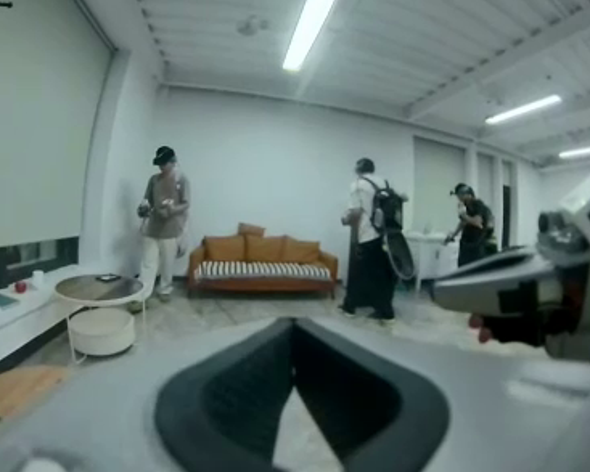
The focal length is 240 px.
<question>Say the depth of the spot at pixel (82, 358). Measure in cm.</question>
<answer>approximately 117.5 cm</answer>
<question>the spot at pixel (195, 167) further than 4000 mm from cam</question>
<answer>no</answer>
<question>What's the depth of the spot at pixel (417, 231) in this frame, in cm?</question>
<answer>approximately 378.1 cm</answer>
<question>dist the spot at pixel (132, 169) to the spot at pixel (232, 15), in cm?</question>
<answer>approximately 198.3 cm</answer>
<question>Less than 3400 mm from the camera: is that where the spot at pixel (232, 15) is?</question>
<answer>yes</answer>
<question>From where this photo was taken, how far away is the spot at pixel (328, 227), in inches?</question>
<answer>approximately 135.5 in</answer>
